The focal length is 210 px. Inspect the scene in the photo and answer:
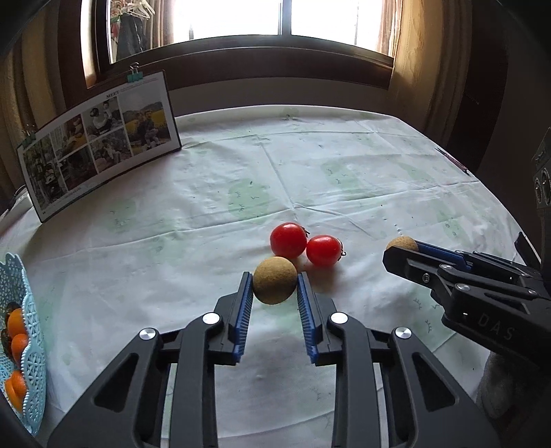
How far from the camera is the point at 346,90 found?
0.663 m

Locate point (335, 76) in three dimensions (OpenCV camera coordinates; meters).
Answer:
(0.233, -0.562, 0.626)

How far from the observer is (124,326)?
121mm

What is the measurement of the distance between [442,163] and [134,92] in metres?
0.588

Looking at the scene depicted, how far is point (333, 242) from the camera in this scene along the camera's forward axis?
6.31 inches

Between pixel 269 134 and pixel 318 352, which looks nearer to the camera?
pixel 318 352

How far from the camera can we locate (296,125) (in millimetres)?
372

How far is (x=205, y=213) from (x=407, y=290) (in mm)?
204

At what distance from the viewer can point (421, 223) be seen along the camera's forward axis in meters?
0.205

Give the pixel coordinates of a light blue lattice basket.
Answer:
(24,303)

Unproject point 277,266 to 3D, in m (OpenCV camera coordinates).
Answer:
(0.002, 0.023, 0.120)

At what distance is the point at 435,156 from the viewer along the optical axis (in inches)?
13.67

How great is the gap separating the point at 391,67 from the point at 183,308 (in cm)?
108.4

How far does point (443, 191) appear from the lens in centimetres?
25.6

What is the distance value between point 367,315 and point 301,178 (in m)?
0.172

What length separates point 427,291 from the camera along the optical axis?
147 mm

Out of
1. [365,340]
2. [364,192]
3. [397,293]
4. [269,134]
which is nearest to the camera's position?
[365,340]

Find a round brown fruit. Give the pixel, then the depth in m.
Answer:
[274, 285], 0.116 m

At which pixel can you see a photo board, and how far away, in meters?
(100, 141), 0.224 meters

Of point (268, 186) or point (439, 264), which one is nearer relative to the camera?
point (439, 264)
